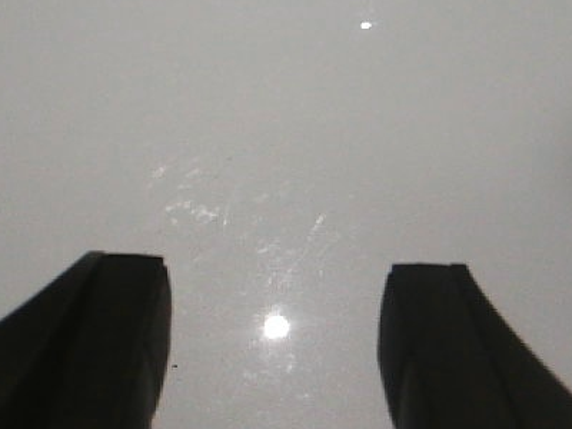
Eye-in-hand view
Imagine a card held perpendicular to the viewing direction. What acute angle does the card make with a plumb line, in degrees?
50°
